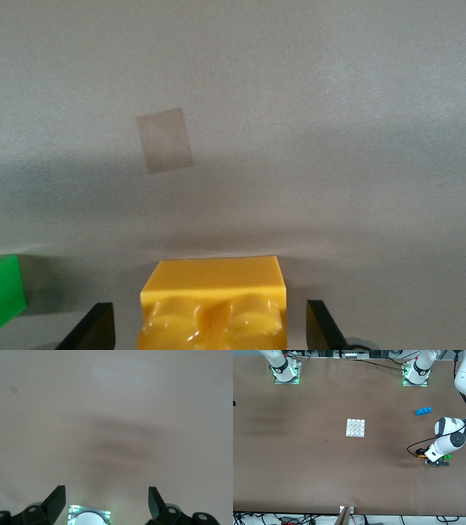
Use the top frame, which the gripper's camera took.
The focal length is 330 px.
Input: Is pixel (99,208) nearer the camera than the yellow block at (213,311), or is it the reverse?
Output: yellow block at (213,311)
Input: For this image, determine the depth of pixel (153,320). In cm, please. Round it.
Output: 12
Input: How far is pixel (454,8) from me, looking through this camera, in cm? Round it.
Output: 16
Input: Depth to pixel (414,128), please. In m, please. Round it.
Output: 0.16
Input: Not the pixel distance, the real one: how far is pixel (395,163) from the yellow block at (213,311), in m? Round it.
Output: 0.12
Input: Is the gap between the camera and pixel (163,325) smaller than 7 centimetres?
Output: no
